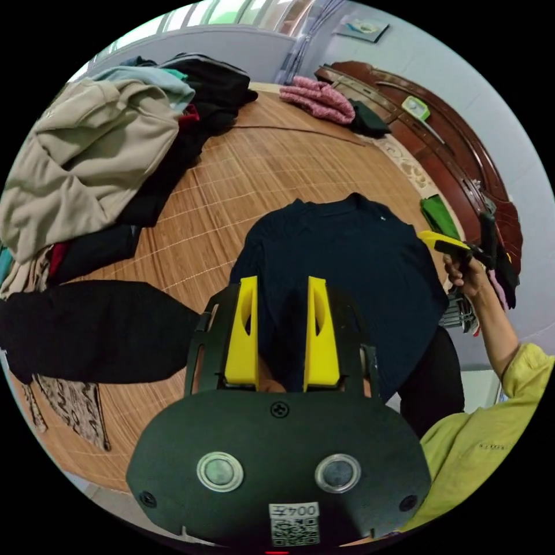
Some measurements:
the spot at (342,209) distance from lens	300 mm
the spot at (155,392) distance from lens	136 mm
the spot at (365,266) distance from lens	250 mm
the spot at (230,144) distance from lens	285 mm
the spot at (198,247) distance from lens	206 mm
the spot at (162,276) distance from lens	181 mm
